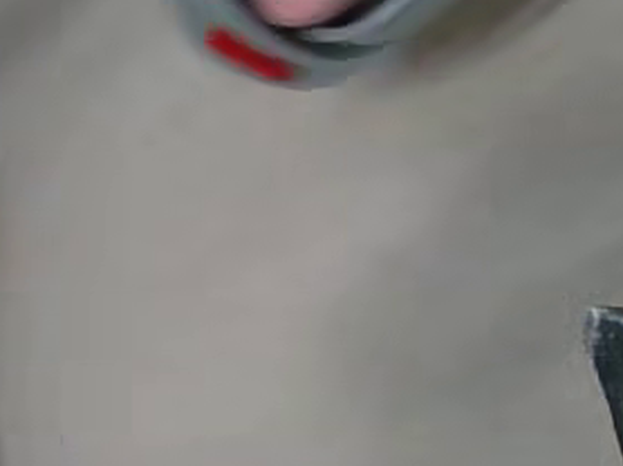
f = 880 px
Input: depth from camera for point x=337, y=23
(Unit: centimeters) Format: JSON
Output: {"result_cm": 14.1}
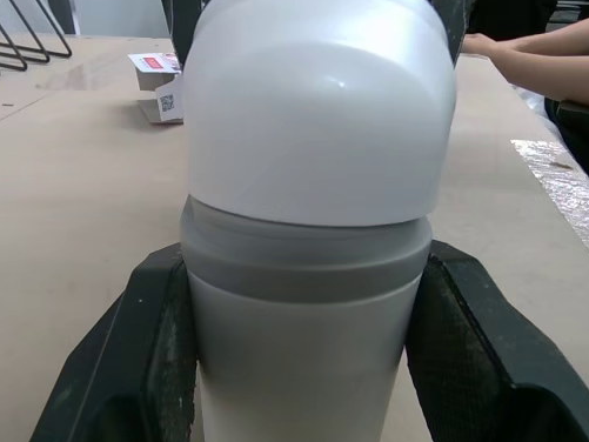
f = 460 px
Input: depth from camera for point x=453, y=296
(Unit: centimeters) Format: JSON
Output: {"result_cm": 7.2}
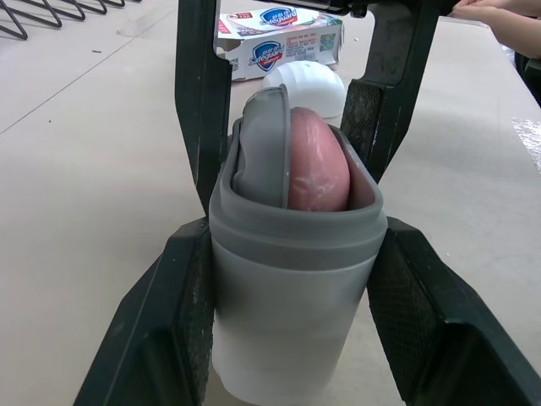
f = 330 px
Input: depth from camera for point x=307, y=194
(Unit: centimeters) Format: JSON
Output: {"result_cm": 7.4}
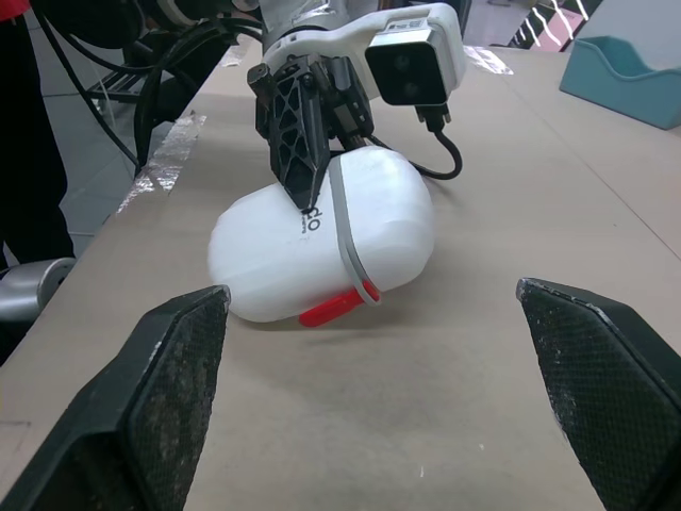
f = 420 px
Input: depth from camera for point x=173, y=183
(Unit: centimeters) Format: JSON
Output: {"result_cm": 30.1}
